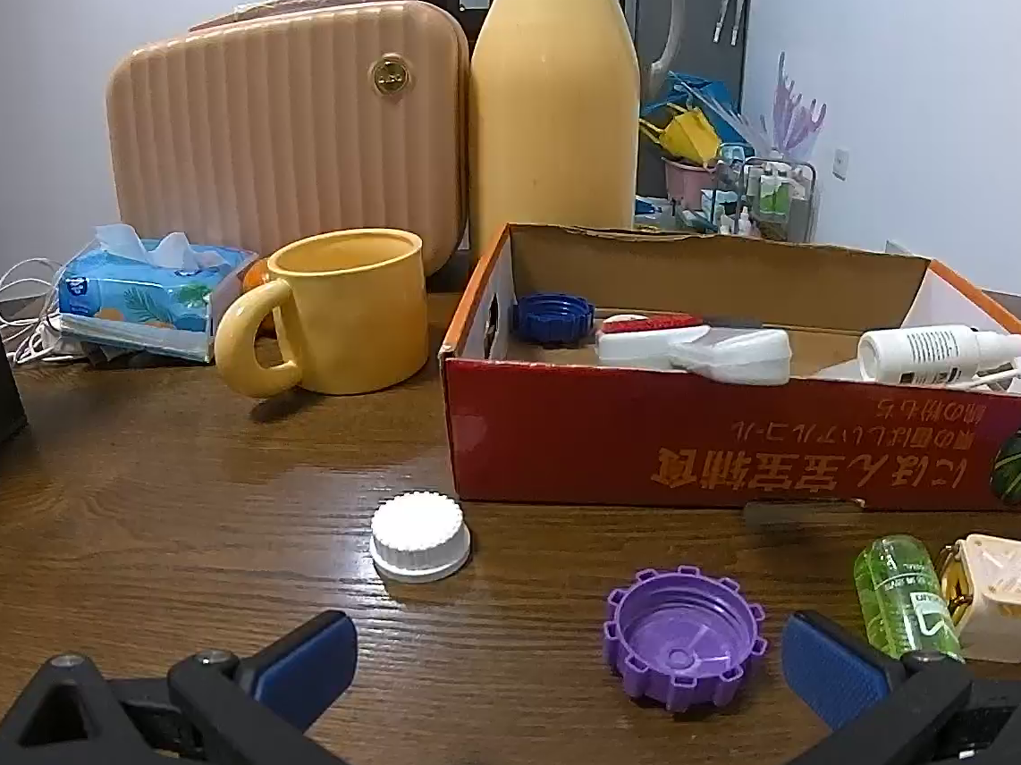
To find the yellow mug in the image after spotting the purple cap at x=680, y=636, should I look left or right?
Left
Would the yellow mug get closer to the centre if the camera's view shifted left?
Yes
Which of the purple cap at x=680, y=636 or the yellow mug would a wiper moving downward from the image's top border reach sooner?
The yellow mug
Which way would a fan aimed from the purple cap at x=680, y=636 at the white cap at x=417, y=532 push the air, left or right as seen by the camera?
Left
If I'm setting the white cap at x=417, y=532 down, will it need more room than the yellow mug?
No
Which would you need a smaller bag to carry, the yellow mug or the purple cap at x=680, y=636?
The purple cap
